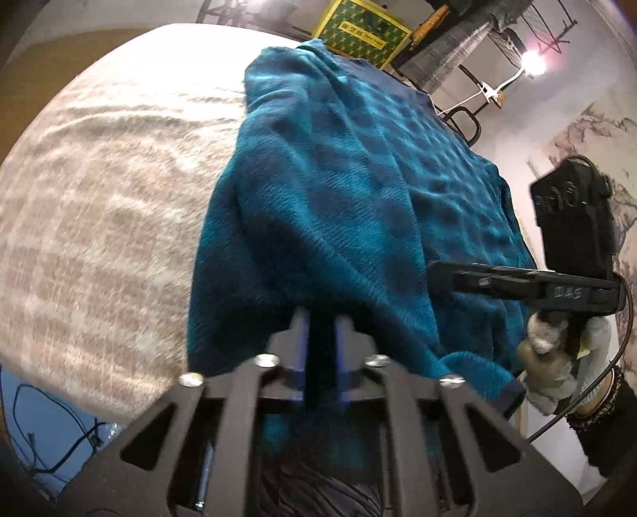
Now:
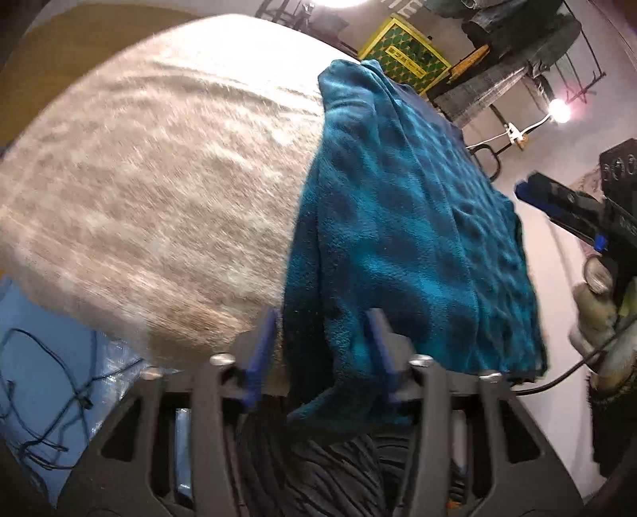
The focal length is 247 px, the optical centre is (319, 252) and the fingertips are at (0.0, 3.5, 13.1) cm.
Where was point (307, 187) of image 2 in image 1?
[210, 218]
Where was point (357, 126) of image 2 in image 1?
[278, 123]
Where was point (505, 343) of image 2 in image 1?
[497, 338]
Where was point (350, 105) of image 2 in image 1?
[273, 99]
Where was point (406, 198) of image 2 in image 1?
[346, 200]
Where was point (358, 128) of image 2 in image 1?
[279, 125]
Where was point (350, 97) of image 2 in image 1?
[276, 88]
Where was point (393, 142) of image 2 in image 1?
[331, 129]
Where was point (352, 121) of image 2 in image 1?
[271, 118]
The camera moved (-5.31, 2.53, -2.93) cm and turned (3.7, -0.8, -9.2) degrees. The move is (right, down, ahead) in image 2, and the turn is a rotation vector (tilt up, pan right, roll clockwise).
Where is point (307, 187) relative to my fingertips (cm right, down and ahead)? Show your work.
Same point in image 1: (210, 218)
Lens distortion: too large to triangulate
Estimated depth ≈ 16.2 cm
Right of the camera ≈ -0.9 cm
Down from the camera ≈ -4.4 cm
From the fingertips = (right, down, depth) − fingertips = (-0.9, -4.4, 16.2) − (0.0, 3.5, 13.1) = (-0.9, -7.9, 3.1) cm
Between the fingers? no
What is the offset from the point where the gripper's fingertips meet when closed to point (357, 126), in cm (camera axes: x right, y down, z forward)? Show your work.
Same point in image 1: (278, 123)
Lens distortion: too large to triangulate
Estimated depth ≈ 20.6 cm
Right of the camera ≈ 3.5 cm
Down from the camera ≈ -11.8 cm
From the fingertips = (right, down, depth) − fingertips = (3.5, -11.8, 20.6) − (0.0, 3.5, 13.1) = (3.5, -15.3, 7.5) cm
Between the fingers? no
